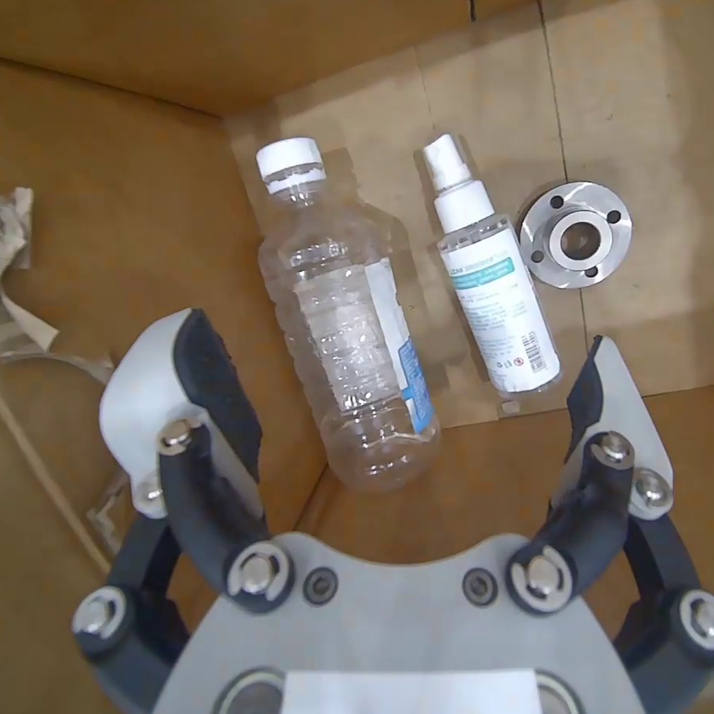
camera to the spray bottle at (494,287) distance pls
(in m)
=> 0.182 m
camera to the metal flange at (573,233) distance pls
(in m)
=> 0.198 m
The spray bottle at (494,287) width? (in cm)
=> 3.6 cm
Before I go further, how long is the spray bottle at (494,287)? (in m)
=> 0.135 m
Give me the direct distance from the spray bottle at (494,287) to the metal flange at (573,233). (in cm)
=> 5.7 cm
